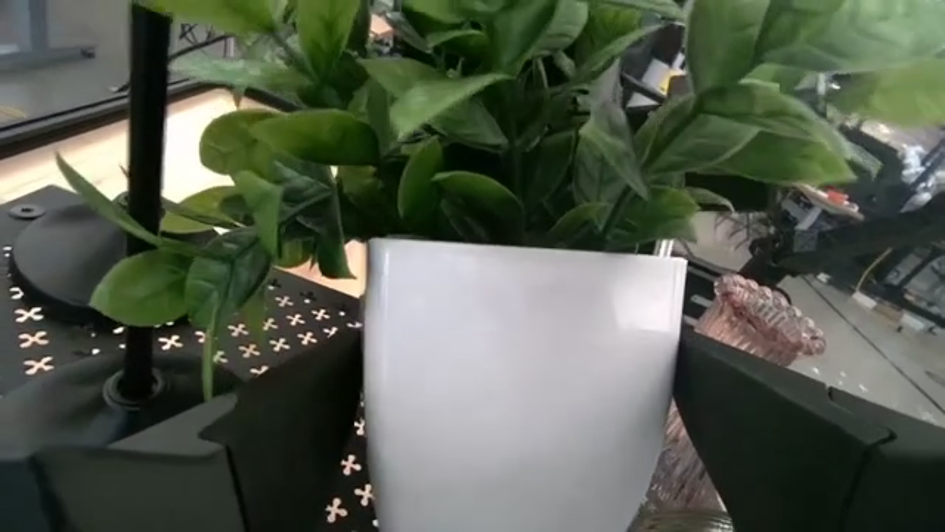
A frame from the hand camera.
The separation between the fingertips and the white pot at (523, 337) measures 2.9 centimeters.
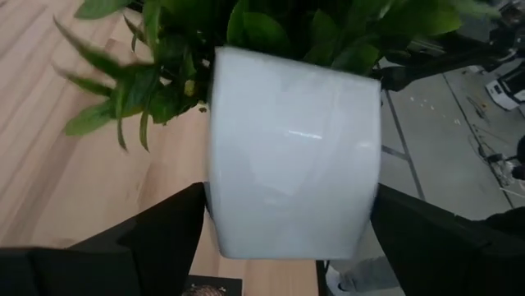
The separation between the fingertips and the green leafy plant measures 6.5 centimeters.
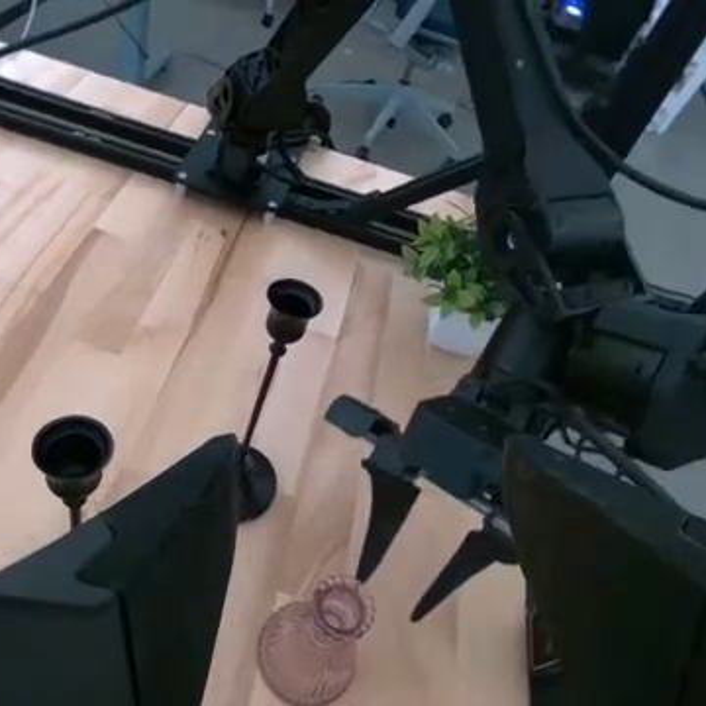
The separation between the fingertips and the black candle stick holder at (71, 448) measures 20.4 centimeters.
